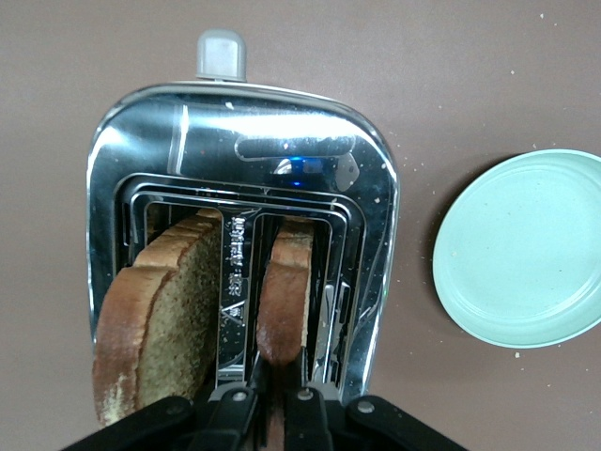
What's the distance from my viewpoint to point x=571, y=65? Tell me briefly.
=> The distance from the camera to point x=571, y=65 is 31.9 centimeters.
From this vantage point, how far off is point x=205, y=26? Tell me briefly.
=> The camera depth at point x=205, y=26 is 31.3 centimeters.
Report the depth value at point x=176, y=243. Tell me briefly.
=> The distance between the lens and point x=176, y=243 is 17.4 centimeters.
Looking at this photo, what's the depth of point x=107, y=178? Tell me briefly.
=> Point x=107, y=178 appears at a camera distance of 16.5 centimeters.
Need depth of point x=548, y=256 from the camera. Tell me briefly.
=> Point x=548, y=256 appears at a camera distance of 36.0 centimeters.
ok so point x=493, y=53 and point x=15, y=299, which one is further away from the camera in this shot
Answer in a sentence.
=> Seen from the camera, of point x=493, y=53 and point x=15, y=299 the further one is point x=15, y=299.
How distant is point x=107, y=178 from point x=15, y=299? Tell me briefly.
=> The 3D distance between point x=15, y=299 and point x=107, y=178 comes to 32.5 centimeters.
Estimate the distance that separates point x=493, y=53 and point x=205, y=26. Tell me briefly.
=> The distance separating point x=493, y=53 and point x=205, y=26 is roughly 25.3 centimeters.
